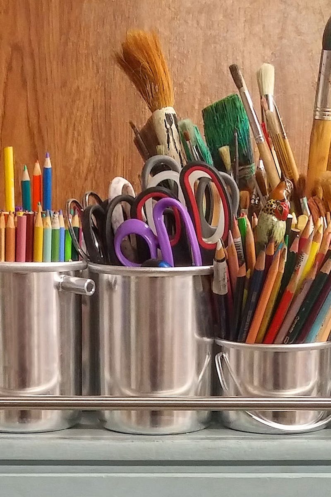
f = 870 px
distance from camera to the wooden pencil at 221,288?
Options: 641 mm | 901 mm
Answer: 641 mm
How wide do my fingers need to spread to hold the orange colored pencil at 263,300?
Answer: 7 mm
For the stainless steel bucket at 152,342, is its width over 170 mm?
Options: No | Yes
Answer: No
Need to know how long the stainless steel bucket at 152,342 is before moving on.
Options: 122 mm | 26 mm | 56 mm
Answer: 122 mm
